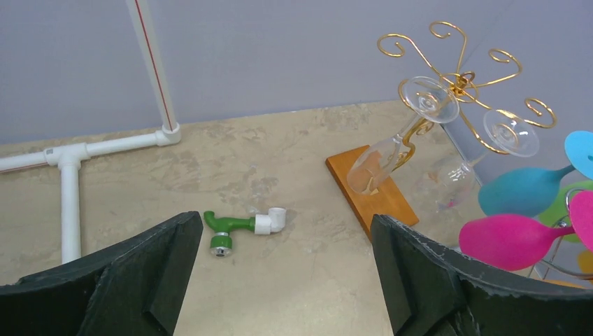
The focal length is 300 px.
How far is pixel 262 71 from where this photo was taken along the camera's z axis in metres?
0.630

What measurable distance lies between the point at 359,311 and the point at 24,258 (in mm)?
570

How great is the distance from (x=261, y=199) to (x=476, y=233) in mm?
385

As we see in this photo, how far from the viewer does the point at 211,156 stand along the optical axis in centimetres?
64.7

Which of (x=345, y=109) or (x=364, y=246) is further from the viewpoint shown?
(x=345, y=109)

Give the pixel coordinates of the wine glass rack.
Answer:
(461, 77)

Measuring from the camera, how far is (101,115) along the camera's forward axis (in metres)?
0.592

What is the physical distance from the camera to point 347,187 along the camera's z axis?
653 mm

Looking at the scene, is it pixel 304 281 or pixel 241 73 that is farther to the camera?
pixel 241 73

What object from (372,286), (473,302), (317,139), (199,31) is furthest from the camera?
(317,139)

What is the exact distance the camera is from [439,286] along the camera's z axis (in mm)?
78

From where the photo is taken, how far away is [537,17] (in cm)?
63.5

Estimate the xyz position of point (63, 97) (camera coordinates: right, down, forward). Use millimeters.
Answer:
(-429, -132, 537)

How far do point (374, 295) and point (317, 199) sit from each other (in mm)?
217

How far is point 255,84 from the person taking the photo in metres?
0.654

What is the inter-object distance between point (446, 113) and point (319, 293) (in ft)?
1.239

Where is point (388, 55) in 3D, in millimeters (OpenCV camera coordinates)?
(187, -246, 641)

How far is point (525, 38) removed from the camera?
66.0 centimetres
